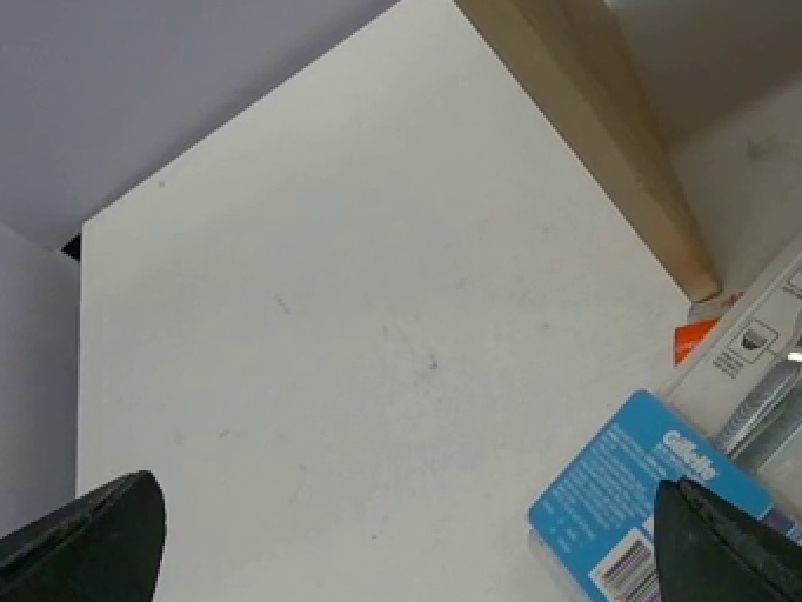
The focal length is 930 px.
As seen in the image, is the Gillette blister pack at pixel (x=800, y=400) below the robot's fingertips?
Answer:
No.
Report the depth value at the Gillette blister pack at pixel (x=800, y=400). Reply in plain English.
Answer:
It's roughly 0.331m from the lens.
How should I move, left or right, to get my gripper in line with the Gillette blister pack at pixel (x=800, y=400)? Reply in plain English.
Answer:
The Gillette blister pack at pixel (x=800, y=400)? right.
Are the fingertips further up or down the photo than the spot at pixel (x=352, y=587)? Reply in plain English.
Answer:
In the photo, the fingertips appear further up.
